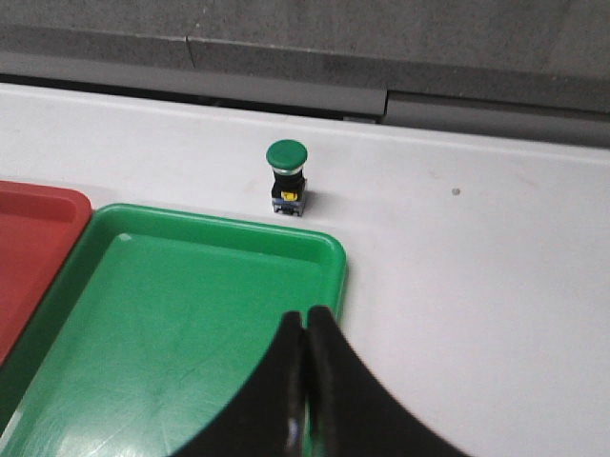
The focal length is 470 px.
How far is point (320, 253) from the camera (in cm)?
43.4
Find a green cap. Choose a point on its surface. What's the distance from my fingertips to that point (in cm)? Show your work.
Where the fingertips would meet: pixel (314, 346), depth ≈ 11.7 cm
Green cap: pixel (287, 154), depth ≈ 42.7 cm
Ahead = object depth - fingertip depth = 42.7 - 11.7 = 31.0 cm
Right of the fingertips ≈ -1.6 cm
Down from the fingertips ≈ -8.9 cm
Distance = √(ahead² + right² + down²) = √(31.0² + (-1.6)² + (-8.9)²) = 32.3 cm
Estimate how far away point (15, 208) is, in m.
0.478
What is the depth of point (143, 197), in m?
0.501
